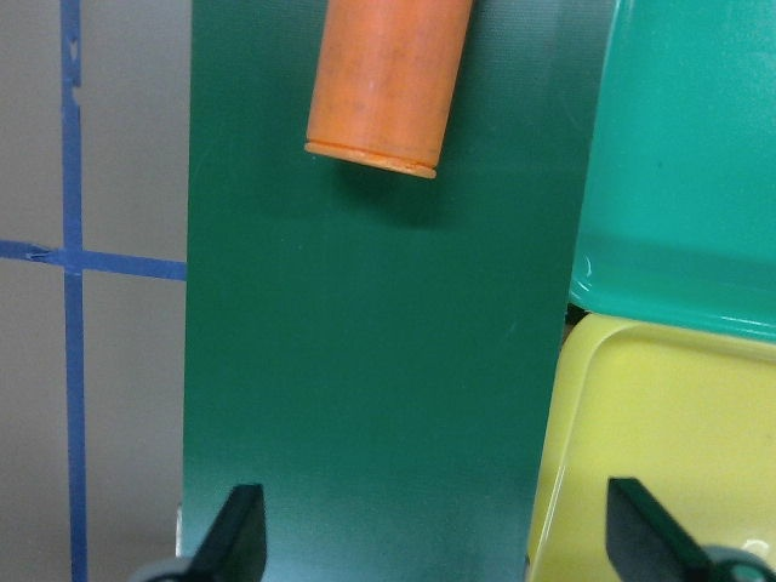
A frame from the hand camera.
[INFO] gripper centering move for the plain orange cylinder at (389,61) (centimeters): left: 1 / up: 13
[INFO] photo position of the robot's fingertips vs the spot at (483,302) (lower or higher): lower
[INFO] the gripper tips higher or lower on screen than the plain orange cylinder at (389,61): lower
